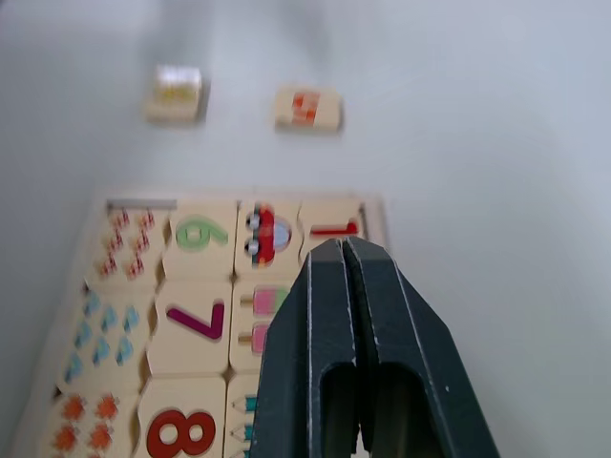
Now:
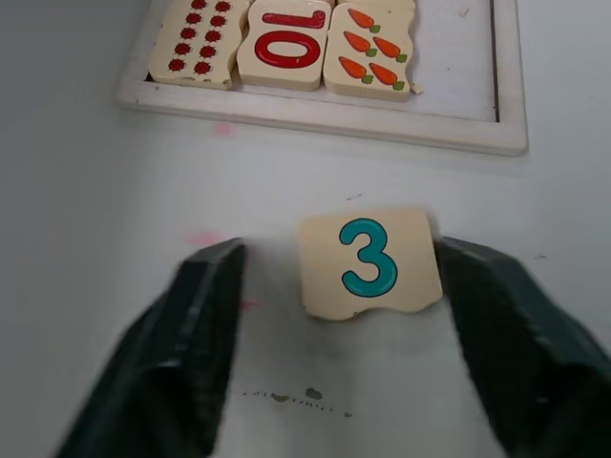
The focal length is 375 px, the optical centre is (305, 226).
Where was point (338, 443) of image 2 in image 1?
out of view
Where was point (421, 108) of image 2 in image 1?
out of view
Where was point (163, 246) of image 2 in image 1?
out of view
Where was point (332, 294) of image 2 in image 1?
out of view
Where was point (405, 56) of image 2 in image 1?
out of view
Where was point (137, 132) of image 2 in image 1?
out of view
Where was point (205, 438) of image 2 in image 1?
on the gripper
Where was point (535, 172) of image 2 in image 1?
out of view
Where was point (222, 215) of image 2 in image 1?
out of view
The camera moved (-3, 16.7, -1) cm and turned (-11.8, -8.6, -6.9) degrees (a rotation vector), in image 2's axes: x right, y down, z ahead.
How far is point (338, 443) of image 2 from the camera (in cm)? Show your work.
In image 1: out of view, so can't triangulate
Depth by eye ≈ 8.8 cm
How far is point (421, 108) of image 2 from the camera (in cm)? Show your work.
In image 1: out of view, so can't triangulate
Depth by eye ≈ 11.6 cm
